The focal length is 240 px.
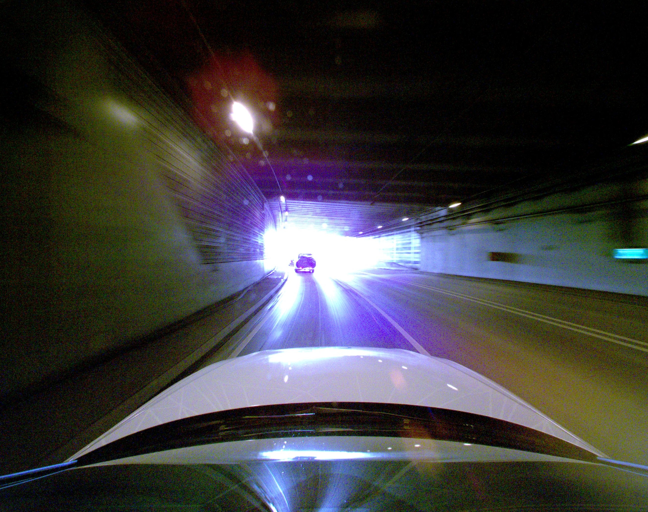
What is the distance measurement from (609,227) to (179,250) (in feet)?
44.8

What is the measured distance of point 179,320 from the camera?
5.16 meters

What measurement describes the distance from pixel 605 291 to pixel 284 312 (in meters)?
11.1

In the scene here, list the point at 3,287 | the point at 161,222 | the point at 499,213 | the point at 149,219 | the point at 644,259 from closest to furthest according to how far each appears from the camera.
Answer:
the point at 3,287 < the point at 149,219 < the point at 161,222 < the point at 644,259 < the point at 499,213

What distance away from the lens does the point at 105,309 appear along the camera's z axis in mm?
3553

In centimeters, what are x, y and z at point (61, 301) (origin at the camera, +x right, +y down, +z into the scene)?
(-325, 57, 296)

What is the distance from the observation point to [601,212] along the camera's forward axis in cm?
884

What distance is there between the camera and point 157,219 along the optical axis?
4673mm

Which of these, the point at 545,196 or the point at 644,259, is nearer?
the point at 644,259

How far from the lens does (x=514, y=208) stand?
40.9 ft

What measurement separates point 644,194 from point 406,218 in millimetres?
15020

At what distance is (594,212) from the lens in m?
9.02

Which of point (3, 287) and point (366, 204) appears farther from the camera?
point (366, 204)

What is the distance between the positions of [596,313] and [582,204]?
5.97 meters

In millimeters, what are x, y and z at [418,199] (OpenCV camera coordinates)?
(5908, -3577, 15936)

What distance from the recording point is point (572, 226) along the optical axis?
9752 mm

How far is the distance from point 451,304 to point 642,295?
20.2 ft

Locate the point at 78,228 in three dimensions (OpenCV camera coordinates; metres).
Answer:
(-3.25, -0.34, 3.15)

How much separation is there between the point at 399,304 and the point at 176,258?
19.8 ft

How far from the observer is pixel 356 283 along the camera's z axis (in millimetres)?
13111

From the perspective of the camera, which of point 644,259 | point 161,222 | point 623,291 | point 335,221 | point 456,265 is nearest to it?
point 161,222

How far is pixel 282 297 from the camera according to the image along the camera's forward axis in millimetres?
9048

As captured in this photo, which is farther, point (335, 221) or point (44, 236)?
point (335, 221)
